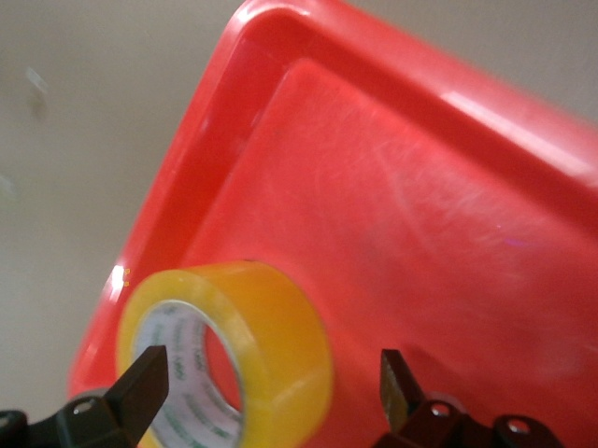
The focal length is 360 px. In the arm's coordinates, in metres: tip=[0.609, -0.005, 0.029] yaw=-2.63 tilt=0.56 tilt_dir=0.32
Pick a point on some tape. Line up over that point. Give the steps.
Tape: at (268, 329)
Spot straight below the gripper: (277, 356)
Error right in the image ≈ -0.002 m
Error up in the image ≈ 0.014 m
Image right, in the arm's axes = (cos(yaw), sin(yaw)) = (cos(-2.63), sin(-2.63)) = (-0.872, -0.490)
Image up, in the arm's axes = (-sin(yaw), cos(yaw)) = (0.490, -0.872)
Move = error right × image right + error up × image up = -0.002 × (-0.872, -0.490) + 0.014 × (0.490, -0.872) = (0.009, -0.011) m
Target = tip + move = (0.609, -0.005) + (0.009, -0.011) = (0.618, -0.016) m
Distance to move = √(0.009² + (-0.011)²) = 0.014 m
Lined up already (within 0.02 m)? 0.014 < 0.02, so yes
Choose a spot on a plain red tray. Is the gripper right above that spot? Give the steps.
Plain red tray: at (424, 196)
Spot straight below the gripper: (277, 356)
Error right in the image ≈ 0.059 m
Error up in the image ≈ 0.072 m
Image right, in the arm's axes = (cos(yaw), sin(yaw)) = (cos(-2.63), sin(-2.63)) = (-0.872, -0.490)
Image up, in the arm's axes = (-sin(yaw), cos(yaw)) = (0.490, -0.872)
Move = error right × image right + error up × image up = 0.059 × (-0.872, -0.490) + 0.072 × (0.490, -0.872) = (-0.016, -0.092) m
Target = tip + move = (0.609, -0.005) + (-0.016, -0.092) = (0.593, -0.097) m
Distance to move = √((-0.016)² + (-0.092)²) = 0.093 m
Lined up (within 0.02 m)? 0.093 ≥ 0.02, so no
